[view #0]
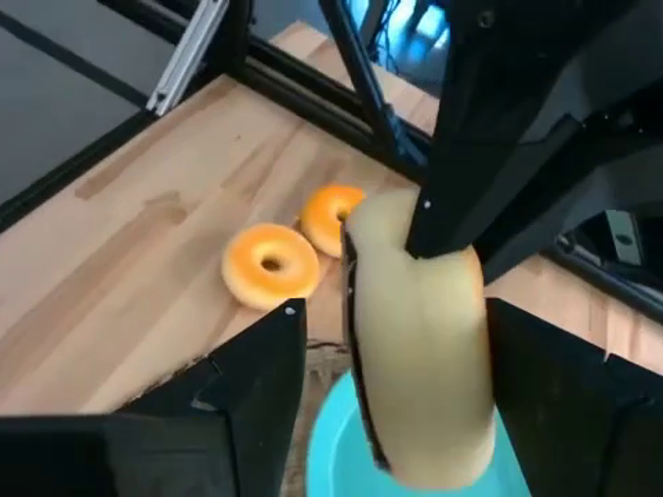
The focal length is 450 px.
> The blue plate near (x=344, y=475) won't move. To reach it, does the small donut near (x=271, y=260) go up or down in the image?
Down.
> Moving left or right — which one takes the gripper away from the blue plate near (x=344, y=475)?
Right.
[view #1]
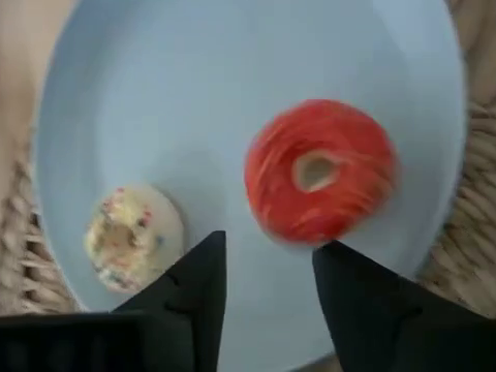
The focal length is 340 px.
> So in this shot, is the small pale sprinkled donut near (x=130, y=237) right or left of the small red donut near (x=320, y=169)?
Left.
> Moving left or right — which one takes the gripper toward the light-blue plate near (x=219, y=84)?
Left.
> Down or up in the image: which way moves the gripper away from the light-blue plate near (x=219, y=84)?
Down.
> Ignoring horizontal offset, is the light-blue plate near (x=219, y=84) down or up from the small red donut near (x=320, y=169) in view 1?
Up.
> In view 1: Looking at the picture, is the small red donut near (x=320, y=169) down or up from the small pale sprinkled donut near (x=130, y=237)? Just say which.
Up.
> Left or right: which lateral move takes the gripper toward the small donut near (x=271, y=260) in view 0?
Left.
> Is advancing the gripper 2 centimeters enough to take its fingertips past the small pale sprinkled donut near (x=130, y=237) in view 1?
No.
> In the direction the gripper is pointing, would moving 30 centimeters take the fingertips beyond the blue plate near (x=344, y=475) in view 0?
Yes.
